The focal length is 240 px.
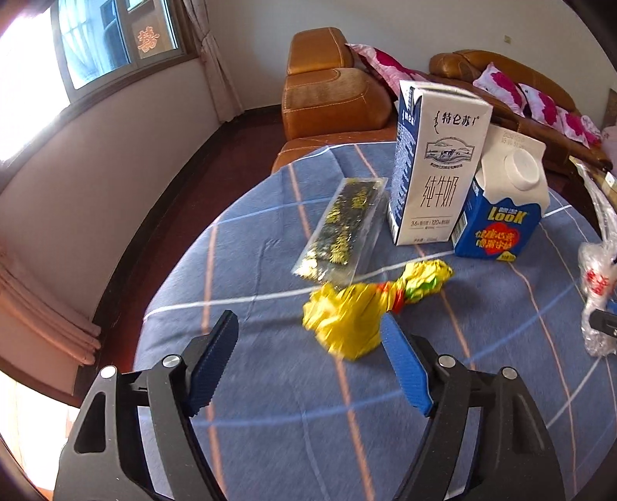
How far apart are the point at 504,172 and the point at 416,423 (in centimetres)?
17.9

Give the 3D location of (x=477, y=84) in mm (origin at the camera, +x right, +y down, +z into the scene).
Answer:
(1341, -1331, 1181)

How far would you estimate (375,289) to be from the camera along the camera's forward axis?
0.474 ft

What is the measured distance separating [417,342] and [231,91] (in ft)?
7.908

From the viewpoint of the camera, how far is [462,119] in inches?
4.17

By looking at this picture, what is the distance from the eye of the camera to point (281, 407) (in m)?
0.126

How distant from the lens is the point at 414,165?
0.449ft

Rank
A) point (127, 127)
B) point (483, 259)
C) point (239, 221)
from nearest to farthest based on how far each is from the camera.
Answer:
1. point (483, 259)
2. point (239, 221)
3. point (127, 127)

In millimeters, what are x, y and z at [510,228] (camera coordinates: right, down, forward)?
(166, -18, 144)

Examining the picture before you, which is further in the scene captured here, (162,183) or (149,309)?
(162,183)

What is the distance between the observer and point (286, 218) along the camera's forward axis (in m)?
0.224

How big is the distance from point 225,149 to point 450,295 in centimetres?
206.2

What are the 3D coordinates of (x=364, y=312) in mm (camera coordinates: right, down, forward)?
(33, 36, 135)

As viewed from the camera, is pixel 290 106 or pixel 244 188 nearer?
pixel 290 106

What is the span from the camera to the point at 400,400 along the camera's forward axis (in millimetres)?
121

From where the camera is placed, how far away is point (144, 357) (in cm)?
14.5

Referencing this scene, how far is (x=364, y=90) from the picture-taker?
0.764 m

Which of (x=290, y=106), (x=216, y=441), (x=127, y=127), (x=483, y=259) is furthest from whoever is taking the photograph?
(x=127, y=127)

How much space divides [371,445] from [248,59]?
2.526m

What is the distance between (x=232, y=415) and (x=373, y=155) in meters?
0.300

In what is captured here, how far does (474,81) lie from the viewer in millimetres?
1191

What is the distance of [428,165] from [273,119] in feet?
7.872

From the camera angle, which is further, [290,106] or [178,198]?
[178,198]
